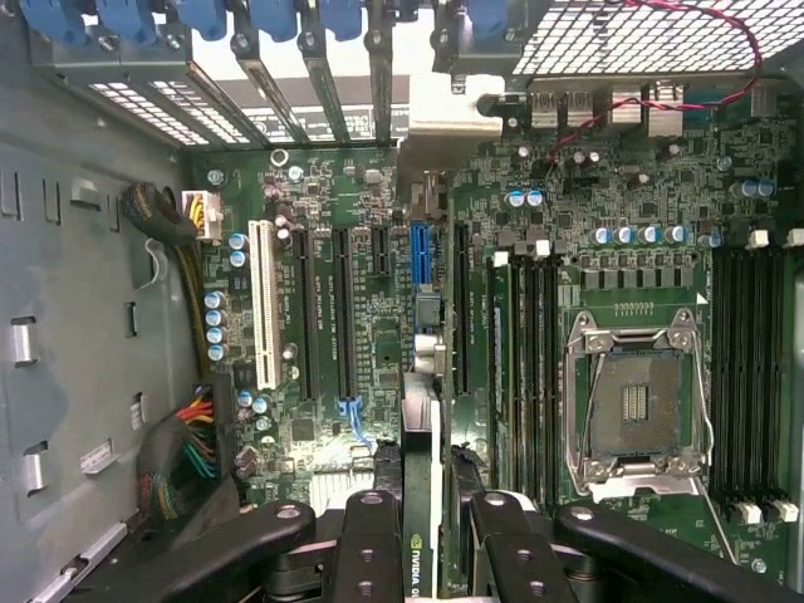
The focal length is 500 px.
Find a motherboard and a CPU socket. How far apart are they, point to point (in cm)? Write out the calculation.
Motherboard: pixel (604, 275), depth ≈ 26.0 cm
CPU socket: pixel (637, 426), depth ≈ 27.1 cm
Difference in the image plane ≈ 8.6 cm
Depth difference = 27.1 − 26.0 = 1.1 cm
Distance = √(difference in the image plane² + depth difference²) = √(8.6² + 1.1²) = 8.7 cm
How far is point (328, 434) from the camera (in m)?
0.268
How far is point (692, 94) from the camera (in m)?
0.246
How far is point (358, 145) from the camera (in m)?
0.259
